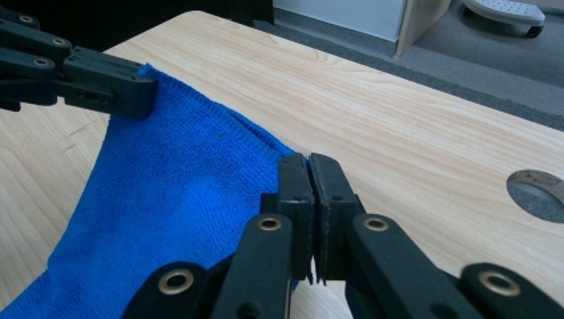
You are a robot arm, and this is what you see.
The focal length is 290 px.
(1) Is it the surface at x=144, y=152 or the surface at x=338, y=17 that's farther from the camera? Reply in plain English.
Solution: The surface at x=338, y=17 is more distant.
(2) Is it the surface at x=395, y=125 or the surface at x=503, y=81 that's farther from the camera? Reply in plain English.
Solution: The surface at x=503, y=81 is more distant.
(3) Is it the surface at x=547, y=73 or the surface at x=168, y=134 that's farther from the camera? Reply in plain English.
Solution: The surface at x=547, y=73 is more distant.
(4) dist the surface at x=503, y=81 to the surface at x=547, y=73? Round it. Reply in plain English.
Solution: It comes to 7 inches.
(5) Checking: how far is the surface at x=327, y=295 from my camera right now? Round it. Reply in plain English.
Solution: Roughly 7 inches from the viewpoint.
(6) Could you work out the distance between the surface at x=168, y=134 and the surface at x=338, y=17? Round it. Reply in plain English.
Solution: About 60 inches.
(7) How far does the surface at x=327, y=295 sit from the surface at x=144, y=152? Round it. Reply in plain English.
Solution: Estimated: 6 inches.
